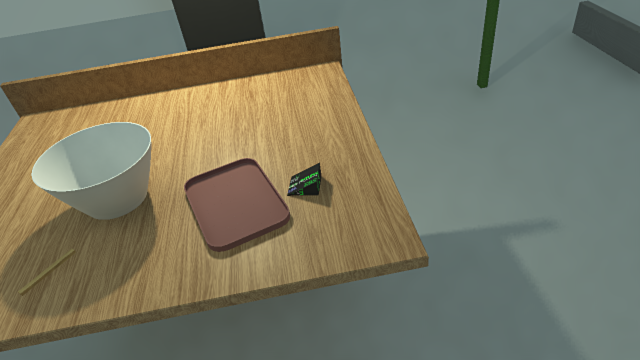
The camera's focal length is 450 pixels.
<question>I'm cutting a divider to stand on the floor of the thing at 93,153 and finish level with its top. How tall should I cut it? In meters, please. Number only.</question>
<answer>0.121</answer>
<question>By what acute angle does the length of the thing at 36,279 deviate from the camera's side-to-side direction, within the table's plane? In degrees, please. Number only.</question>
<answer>59</answer>
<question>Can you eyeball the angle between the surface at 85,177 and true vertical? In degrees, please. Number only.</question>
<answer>24</answer>
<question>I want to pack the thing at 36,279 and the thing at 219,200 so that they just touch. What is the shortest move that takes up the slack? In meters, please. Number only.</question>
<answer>0.241</answer>
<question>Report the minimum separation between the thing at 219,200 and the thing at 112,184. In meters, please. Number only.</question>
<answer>0.077</answer>
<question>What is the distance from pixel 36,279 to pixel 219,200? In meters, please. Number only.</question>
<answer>0.372</answer>
